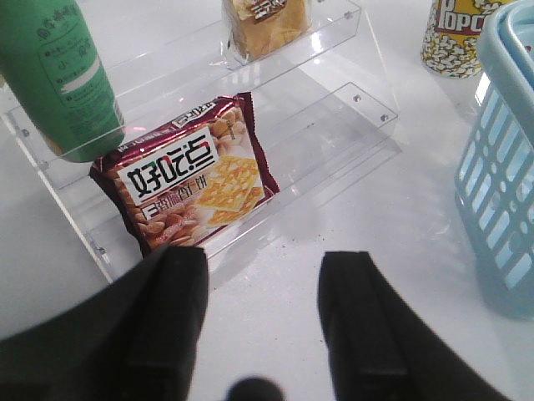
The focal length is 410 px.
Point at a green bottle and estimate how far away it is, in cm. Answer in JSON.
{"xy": [58, 75], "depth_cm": 27.5}
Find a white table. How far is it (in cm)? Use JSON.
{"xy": [275, 276], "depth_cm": 38.3}
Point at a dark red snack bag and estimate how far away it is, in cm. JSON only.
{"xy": [185, 185], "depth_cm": 33.9}
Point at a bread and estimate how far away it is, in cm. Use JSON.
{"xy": [267, 25], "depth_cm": 38.1}
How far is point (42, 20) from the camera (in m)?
0.250
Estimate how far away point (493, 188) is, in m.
0.349
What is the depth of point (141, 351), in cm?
7.7
